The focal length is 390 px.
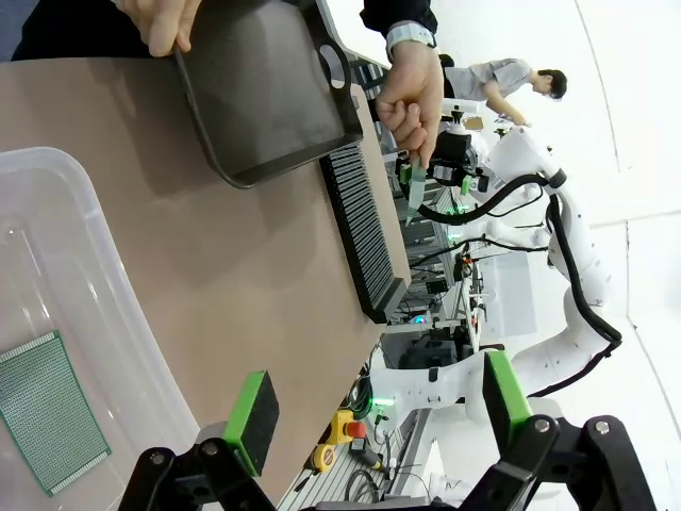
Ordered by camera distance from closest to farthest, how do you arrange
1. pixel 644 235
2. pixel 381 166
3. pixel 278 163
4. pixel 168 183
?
pixel 168 183 < pixel 278 163 < pixel 381 166 < pixel 644 235

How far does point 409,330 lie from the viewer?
10.180ft

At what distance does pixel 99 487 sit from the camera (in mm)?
251

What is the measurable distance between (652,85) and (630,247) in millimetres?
1895

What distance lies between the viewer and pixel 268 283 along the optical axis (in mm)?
536

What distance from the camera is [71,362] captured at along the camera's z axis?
0.855 ft

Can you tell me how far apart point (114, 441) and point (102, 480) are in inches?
1.60

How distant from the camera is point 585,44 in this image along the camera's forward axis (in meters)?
3.006

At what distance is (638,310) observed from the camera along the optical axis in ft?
12.431

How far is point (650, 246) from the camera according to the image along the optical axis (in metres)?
3.484

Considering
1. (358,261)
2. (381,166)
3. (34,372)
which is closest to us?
(34,372)

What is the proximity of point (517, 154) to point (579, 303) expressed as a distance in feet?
0.972

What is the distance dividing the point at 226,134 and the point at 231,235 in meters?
0.129

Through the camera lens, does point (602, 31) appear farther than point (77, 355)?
Yes

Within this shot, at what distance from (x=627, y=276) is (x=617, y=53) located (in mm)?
2572

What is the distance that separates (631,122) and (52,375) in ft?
15.511

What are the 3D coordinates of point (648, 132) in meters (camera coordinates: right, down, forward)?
(3.367, -1.407, 3.081)

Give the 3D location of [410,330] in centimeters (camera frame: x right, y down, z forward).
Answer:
(57.0, 56.8, 309.9)

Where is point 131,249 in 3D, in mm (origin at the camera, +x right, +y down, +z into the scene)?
(-204, -11, 339)

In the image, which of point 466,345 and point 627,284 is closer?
point 466,345

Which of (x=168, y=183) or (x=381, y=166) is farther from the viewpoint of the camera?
(x=381, y=166)

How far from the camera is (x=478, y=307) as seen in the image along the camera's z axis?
2740 mm

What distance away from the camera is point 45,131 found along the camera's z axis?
254 mm
